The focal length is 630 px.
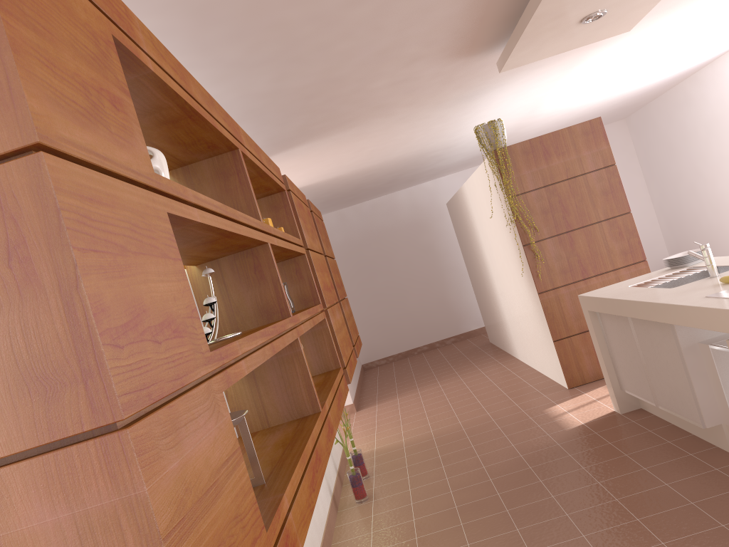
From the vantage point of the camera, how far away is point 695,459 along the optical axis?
10.0ft

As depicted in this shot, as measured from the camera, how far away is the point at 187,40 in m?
2.65

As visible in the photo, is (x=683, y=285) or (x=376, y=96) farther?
(x=376, y=96)

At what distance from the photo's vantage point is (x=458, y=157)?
8.24 metres

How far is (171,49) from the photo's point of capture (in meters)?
2.69

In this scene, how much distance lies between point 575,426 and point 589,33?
8.17 ft

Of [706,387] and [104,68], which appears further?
[706,387]

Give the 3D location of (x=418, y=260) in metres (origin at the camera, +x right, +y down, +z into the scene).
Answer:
(0.84, -0.20, 9.78)

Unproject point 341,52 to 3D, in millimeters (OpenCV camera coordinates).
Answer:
(-122, -1166, 3331)

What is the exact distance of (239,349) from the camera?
1.34 m

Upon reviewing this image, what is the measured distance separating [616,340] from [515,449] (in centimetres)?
93

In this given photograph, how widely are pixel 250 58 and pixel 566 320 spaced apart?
326 centimetres

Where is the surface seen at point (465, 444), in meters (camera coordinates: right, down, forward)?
(0.71, 1.20, 4.44)

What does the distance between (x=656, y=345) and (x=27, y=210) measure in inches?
126

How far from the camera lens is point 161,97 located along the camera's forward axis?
1.51 metres

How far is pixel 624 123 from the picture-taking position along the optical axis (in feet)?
31.8

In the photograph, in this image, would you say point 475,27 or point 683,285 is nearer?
point 683,285

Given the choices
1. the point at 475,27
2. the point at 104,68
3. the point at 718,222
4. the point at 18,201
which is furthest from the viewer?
the point at 718,222

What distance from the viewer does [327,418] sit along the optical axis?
225 cm

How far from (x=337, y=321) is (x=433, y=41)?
172 centimetres

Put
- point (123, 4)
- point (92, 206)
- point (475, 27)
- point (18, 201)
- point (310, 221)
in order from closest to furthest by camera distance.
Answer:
point (18, 201) → point (92, 206) → point (123, 4) → point (475, 27) → point (310, 221)

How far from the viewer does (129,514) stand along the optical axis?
733 millimetres

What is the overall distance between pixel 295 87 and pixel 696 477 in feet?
9.44
